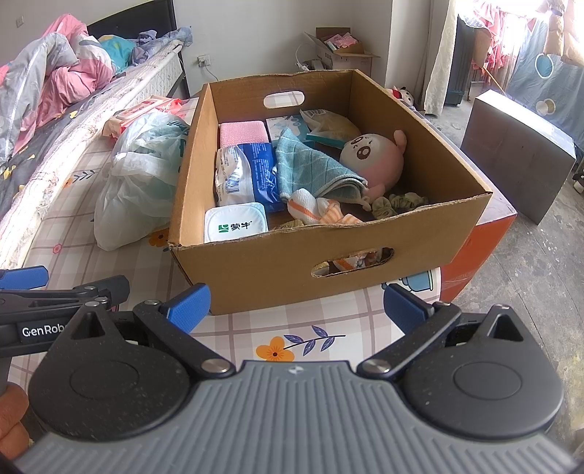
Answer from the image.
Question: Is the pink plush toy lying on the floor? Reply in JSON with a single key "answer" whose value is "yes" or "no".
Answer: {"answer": "no"}

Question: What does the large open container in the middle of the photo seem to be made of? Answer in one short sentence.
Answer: It seems to be made of brown cardboard.

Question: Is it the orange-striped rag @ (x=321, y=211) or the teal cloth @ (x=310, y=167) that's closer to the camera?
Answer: orange-striped rag

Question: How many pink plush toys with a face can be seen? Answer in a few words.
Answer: Just one

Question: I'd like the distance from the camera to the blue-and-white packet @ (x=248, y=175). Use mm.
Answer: 350

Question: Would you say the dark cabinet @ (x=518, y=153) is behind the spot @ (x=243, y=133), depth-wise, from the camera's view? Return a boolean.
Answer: true

